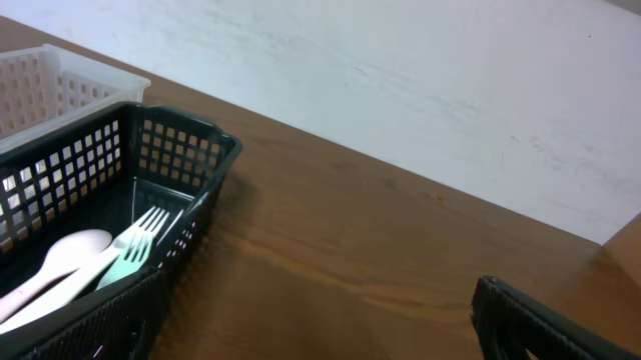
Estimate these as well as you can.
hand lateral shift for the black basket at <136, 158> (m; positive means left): 0.189
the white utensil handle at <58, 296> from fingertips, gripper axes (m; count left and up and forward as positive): (0.176, -0.092, 0.092)
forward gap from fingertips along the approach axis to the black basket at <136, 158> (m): 0.240
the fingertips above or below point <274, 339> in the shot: above
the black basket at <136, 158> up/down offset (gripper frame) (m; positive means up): -0.049
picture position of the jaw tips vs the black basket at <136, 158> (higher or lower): lower
